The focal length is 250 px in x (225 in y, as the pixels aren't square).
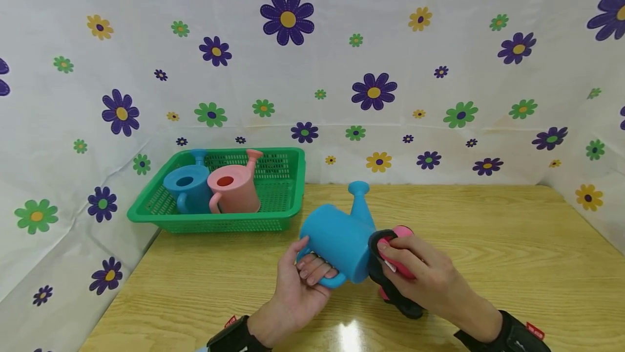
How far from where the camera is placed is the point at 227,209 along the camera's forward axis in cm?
55.3

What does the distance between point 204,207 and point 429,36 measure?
1.977 ft

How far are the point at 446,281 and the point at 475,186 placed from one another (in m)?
0.492

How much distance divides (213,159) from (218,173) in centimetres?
14.5

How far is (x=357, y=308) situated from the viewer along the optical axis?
0.436 meters

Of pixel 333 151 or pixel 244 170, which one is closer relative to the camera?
pixel 244 170

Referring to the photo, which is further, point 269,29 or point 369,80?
point 369,80

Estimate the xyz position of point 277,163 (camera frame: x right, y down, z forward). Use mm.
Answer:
(-127, -37, 691)

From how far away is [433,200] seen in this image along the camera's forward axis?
25.29 inches

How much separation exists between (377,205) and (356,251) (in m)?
0.286

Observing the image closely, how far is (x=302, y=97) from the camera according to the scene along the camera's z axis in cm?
57.6

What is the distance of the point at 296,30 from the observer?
0.475 m

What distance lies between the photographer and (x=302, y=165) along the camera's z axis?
0.601m

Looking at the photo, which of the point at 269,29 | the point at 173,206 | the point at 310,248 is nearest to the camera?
the point at 310,248

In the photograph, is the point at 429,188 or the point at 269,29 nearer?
the point at 269,29

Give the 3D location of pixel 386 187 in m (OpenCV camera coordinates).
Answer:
(0.178, 0.037, 0.697)

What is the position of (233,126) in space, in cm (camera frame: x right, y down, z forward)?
(-22.6, -13.8, 62.9)

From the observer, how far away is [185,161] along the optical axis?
0.641m

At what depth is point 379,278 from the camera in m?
0.360

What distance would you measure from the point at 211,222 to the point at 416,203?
0.486 m

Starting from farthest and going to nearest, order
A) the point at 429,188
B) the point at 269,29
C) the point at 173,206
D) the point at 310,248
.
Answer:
1. the point at 429,188
2. the point at 173,206
3. the point at 269,29
4. the point at 310,248

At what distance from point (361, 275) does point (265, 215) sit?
226mm

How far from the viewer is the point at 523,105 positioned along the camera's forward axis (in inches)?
21.40
